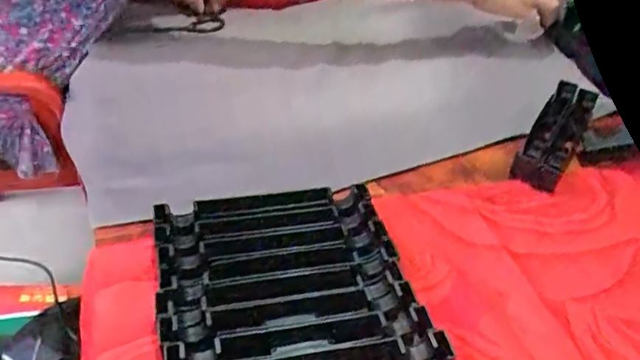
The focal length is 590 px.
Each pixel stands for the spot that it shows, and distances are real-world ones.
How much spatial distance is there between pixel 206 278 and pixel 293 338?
0.288 ft

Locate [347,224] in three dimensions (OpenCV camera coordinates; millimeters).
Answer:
(25, 40, 529)

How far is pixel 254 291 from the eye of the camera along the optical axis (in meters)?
0.462

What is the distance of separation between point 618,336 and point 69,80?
75.2 cm

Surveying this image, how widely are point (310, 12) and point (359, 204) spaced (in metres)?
0.470

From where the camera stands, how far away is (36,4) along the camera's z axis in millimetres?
786

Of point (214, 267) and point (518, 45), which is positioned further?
point (518, 45)

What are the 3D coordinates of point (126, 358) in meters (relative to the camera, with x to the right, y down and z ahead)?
(-0.145, 0.133, 0.442)

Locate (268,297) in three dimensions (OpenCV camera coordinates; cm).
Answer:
(-4.1, 9.2, 46.0)

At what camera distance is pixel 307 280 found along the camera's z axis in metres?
0.478

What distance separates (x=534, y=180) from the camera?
0.627 m

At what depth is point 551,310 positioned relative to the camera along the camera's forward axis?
50.1 cm

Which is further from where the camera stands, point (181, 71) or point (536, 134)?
point (181, 71)

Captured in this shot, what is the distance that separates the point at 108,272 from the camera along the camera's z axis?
506 millimetres

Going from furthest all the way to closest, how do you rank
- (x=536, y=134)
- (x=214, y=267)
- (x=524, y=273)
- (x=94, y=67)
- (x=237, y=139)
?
(x=237, y=139) → (x=94, y=67) → (x=536, y=134) → (x=524, y=273) → (x=214, y=267)

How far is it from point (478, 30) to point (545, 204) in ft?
1.223

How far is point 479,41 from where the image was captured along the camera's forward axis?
88.3 centimetres

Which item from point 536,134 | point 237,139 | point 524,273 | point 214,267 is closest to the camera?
point 214,267

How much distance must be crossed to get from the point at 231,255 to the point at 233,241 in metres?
0.015

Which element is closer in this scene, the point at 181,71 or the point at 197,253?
the point at 197,253

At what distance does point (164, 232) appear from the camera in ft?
1.671

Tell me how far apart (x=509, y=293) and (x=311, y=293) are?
0.573ft

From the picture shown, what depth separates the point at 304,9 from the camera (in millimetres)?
921
